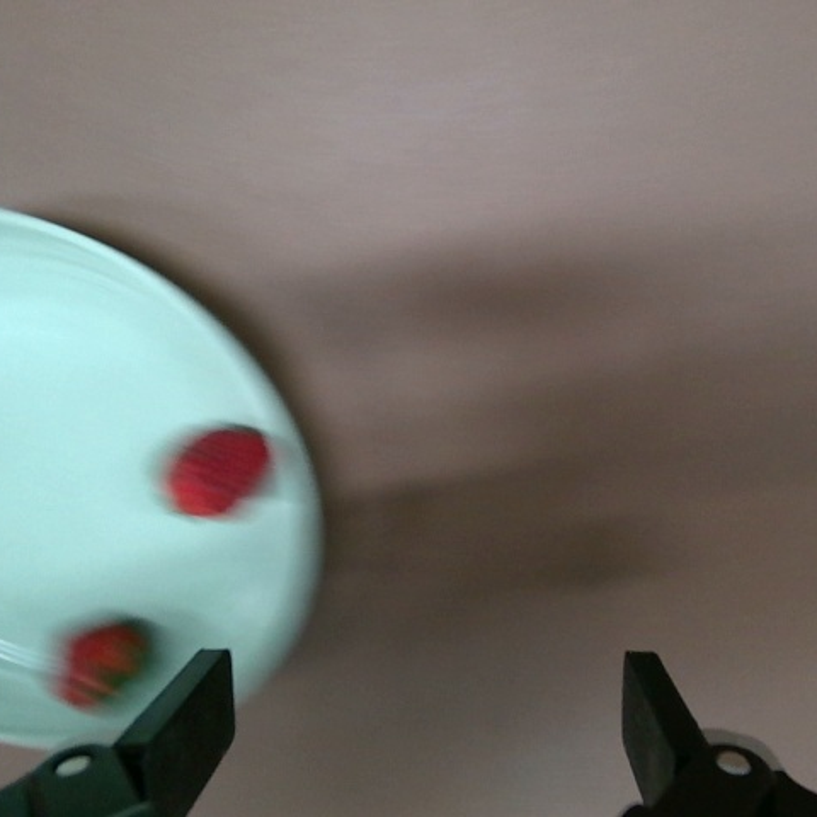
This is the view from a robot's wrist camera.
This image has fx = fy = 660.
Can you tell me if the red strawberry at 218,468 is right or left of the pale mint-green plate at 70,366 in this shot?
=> right
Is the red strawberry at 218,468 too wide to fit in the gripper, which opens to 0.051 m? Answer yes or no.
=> no
